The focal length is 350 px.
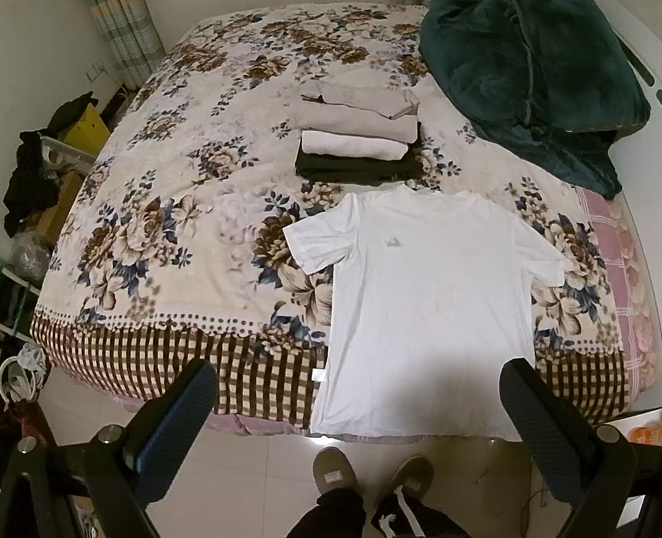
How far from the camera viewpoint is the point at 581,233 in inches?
30.50

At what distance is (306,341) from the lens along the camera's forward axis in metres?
0.702

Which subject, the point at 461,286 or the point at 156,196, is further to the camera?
the point at 156,196

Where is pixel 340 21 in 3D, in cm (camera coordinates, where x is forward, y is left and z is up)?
(125.4, -2.2, 111.3)

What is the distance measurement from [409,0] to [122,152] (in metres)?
1.557

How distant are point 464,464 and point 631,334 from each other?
0.688 meters

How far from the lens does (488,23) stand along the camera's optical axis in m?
0.861

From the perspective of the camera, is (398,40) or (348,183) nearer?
(348,183)

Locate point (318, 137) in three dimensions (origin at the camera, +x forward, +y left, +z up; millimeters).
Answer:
(764, 31, 308)

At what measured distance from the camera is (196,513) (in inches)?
37.70

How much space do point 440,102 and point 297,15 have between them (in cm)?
90.5

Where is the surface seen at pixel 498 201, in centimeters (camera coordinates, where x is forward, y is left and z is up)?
(82.7, -44.6, 18.1)

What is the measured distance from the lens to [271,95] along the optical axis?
105.3 centimetres

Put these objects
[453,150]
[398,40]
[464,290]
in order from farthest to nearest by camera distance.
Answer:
[398,40]
[453,150]
[464,290]

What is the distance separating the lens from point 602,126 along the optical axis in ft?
2.557

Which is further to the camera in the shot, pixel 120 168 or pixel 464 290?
pixel 120 168

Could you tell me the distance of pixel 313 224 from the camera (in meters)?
0.821

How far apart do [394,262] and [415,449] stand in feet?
2.250

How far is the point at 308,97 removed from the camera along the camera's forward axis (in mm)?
746

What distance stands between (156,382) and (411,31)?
1565 millimetres

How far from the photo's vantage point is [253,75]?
1121 mm

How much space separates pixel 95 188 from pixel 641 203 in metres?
1.844

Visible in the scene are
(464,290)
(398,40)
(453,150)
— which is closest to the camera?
(464,290)
